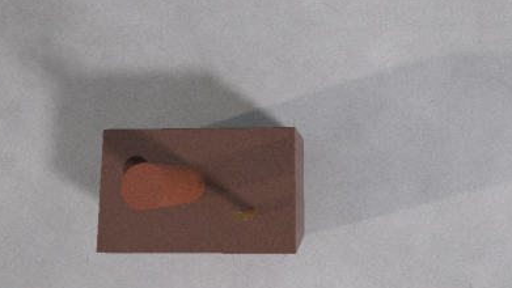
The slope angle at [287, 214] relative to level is 1 deg.
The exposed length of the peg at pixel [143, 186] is 5.3 centimetres.
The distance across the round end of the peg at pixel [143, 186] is 1.6 centimetres.
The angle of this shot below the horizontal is 81 deg.
